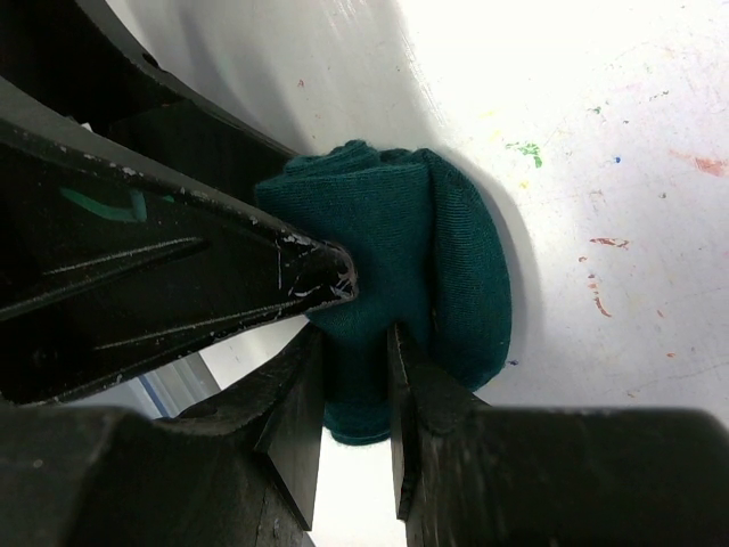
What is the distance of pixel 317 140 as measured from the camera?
154mm

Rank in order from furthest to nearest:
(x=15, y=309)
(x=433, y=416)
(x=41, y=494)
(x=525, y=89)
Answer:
(x=525, y=89) → (x=15, y=309) → (x=433, y=416) → (x=41, y=494)

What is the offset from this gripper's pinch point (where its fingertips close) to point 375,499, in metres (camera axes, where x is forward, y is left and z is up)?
(0.071, -0.006, -0.095)

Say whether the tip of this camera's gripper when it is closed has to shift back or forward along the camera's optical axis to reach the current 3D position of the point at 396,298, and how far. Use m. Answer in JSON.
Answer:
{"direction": "back", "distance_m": 0.024}

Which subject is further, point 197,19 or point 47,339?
point 197,19

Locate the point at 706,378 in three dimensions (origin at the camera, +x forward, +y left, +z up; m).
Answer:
(0.117, -0.088, -0.028)

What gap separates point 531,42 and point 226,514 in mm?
116

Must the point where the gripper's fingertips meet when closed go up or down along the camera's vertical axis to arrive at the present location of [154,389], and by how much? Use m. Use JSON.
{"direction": "down", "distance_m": 0.063}

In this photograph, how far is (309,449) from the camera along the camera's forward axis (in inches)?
4.24

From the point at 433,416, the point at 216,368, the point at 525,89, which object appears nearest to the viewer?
the point at 433,416

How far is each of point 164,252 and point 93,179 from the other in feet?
0.07

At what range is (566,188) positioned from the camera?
0.384ft

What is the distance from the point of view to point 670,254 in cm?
11.0

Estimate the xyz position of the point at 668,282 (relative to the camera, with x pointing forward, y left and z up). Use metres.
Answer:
(0.113, -0.075, -0.003)

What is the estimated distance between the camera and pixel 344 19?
132mm

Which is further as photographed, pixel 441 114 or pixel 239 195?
pixel 239 195

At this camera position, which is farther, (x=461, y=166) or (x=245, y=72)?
(x=245, y=72)

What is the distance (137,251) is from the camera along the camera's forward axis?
98 mm

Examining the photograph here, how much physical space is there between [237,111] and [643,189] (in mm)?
138

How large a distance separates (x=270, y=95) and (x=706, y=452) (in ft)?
0.52

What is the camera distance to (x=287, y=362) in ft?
0.34

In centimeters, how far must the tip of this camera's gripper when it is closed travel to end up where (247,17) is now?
11.0

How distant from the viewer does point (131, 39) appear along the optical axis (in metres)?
0.14

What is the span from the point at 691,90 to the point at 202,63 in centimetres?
15.8

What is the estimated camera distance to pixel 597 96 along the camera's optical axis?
105 mm

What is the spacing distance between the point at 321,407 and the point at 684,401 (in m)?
0.10

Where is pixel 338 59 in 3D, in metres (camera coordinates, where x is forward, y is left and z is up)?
(0.138, 0.011, 0.065)
